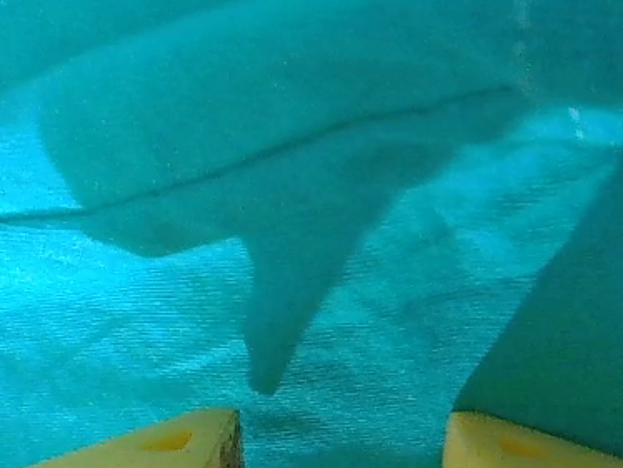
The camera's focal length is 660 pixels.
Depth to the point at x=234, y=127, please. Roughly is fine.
8 centimeters

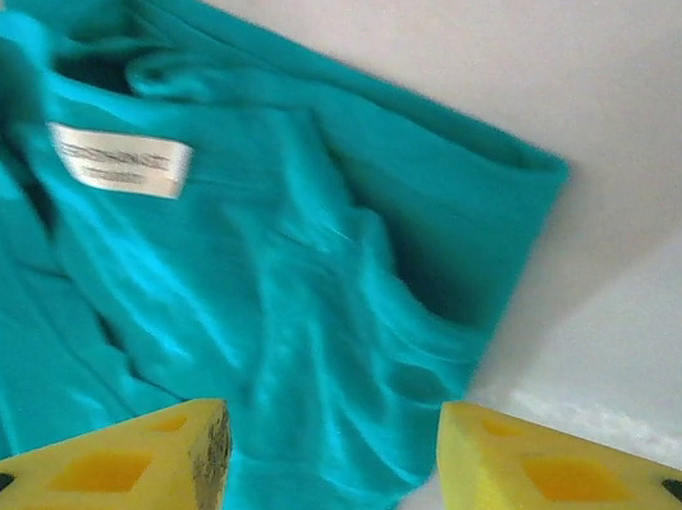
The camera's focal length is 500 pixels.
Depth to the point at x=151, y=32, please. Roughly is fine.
16 centimeters

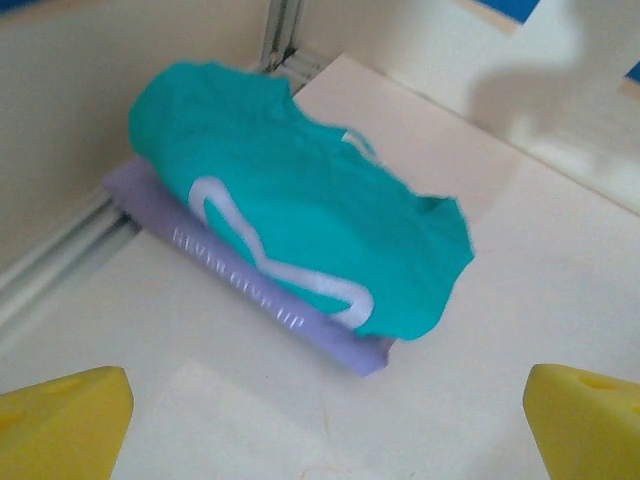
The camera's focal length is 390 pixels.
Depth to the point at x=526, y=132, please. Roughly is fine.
51 centimeters

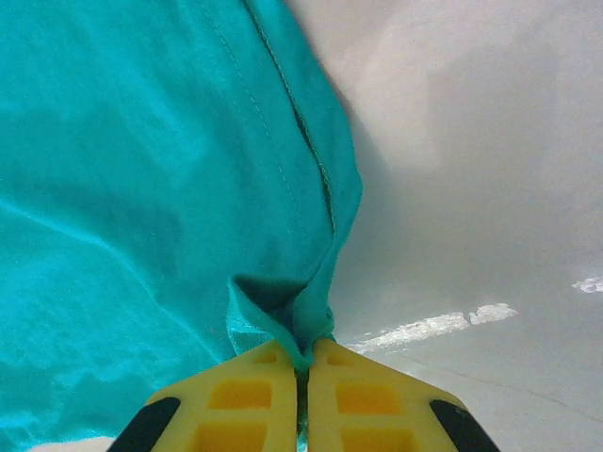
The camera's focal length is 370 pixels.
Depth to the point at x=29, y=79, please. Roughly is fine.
15 centimeters

